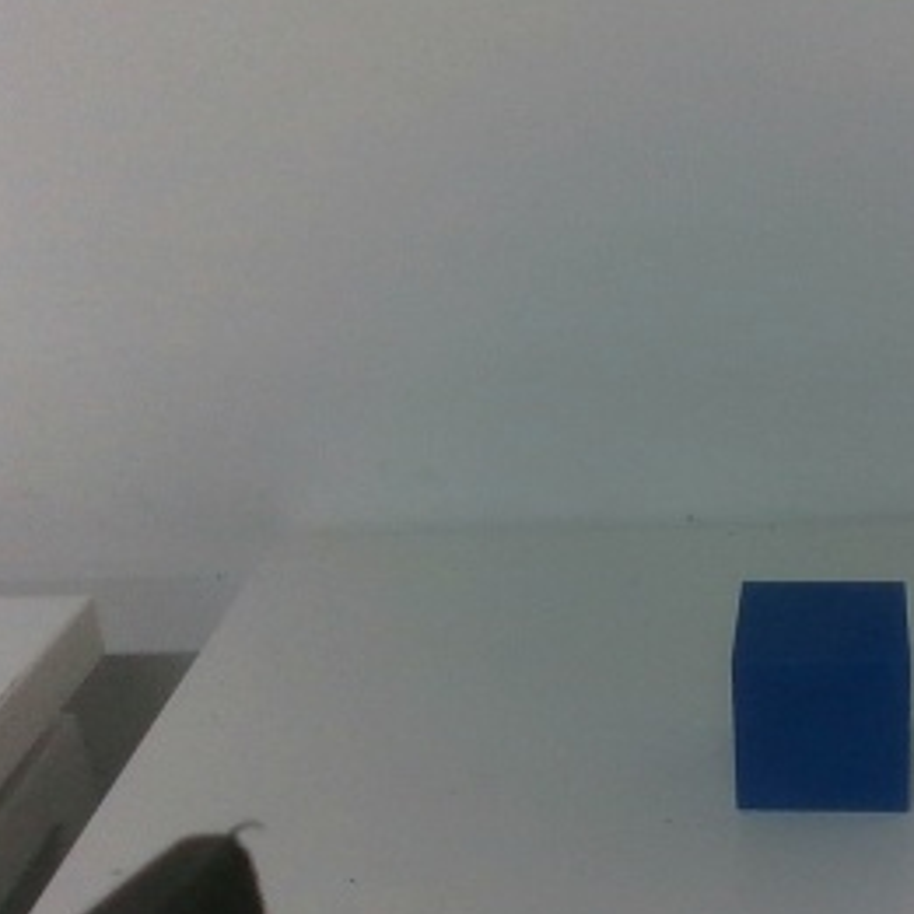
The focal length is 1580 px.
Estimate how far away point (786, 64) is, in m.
0.56
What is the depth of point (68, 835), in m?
0.55
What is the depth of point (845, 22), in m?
0.55
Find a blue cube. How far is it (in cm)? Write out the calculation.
Location: (828, 695)
Endpoints: (822, 583), (822, 810)
Apparent size = 810 - 583 = 227 px
Actual size ≈ 6.7 cm
Depth = focal length · actual size / apparent size = 1580 · 6.7 / 227 = 46.6 cm
